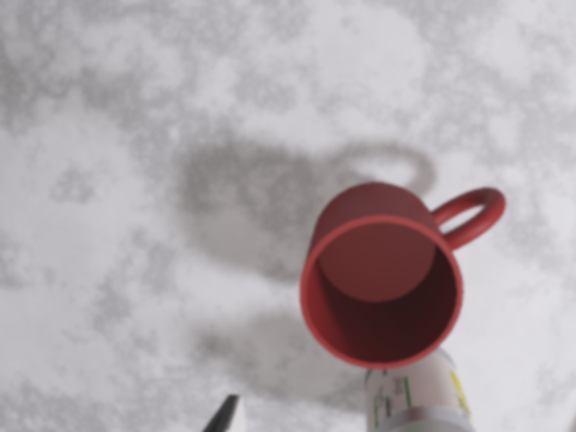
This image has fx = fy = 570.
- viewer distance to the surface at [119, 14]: 31.5 cm
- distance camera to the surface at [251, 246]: 33.9 cm
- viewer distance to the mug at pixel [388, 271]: 32.9 cm
